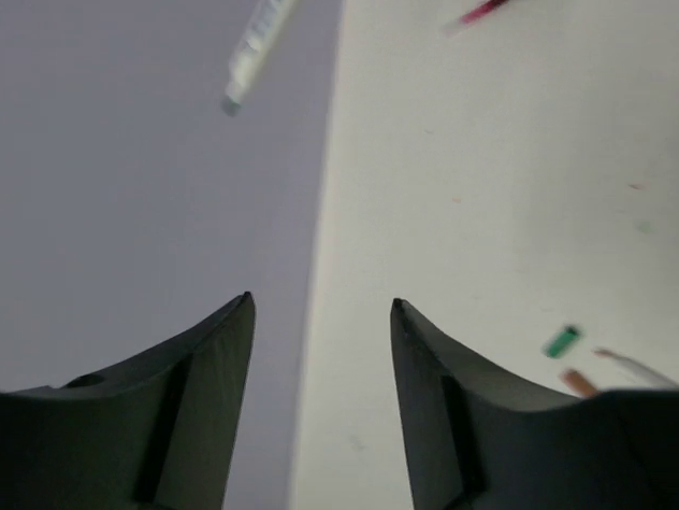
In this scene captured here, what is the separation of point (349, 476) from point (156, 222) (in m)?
0.452

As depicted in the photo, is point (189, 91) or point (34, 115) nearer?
point (34, 115)

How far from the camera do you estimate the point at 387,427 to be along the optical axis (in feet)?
1.775

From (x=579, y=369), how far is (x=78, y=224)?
22.60 inches

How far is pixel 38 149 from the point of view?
493 millimetres

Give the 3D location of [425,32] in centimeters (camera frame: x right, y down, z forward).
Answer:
(10.6, -27.3, 51.5)

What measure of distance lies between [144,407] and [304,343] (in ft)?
2.202

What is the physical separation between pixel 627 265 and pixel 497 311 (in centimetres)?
12.4

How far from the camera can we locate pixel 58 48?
0.494m

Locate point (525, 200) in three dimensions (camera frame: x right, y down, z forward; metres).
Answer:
(0.176, -0.051, 0.395)

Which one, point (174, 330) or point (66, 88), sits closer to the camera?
point (66, 88)

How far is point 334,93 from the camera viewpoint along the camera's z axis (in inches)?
26.94

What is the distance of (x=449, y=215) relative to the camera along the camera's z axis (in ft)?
1.546

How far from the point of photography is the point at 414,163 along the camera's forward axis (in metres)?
0.522

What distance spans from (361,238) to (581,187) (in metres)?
0.307

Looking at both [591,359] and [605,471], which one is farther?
[591,359]

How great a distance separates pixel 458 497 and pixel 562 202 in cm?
35.3

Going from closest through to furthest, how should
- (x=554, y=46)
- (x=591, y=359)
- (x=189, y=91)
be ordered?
(x=591, y=359), (x=554, y=46), (x=189, y=91)

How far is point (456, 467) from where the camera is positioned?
0.221ft

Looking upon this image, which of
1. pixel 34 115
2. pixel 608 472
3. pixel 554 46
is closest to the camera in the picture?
pixel 608 472

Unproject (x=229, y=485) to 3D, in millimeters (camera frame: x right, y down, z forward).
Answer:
(-183, 383, 691)

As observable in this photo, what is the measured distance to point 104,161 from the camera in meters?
0.534

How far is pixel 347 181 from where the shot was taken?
64.2 cm
